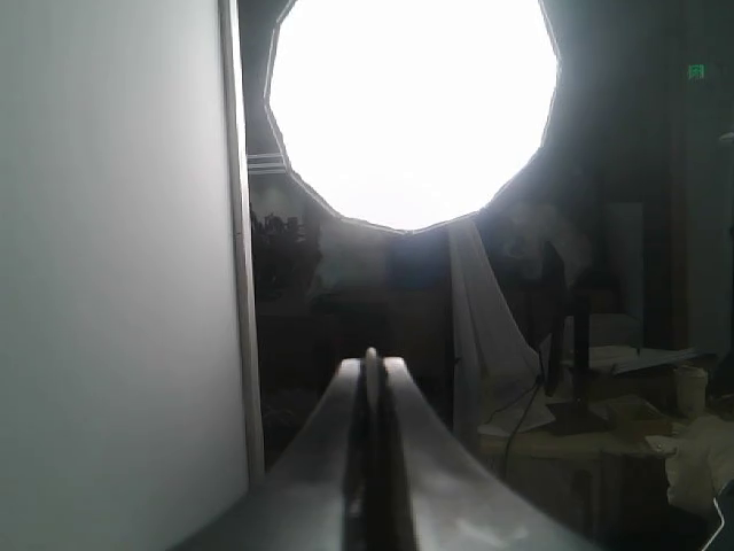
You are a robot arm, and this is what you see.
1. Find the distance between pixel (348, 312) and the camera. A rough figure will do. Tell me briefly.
Somewhere near 305 centimeters.
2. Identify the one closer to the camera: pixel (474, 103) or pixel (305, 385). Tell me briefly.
Looks like pixel (474, 103).
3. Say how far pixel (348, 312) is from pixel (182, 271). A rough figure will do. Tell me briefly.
Best guess: 191 centimeters.
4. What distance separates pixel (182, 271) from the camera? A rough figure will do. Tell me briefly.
Approximately 118 centimeters.
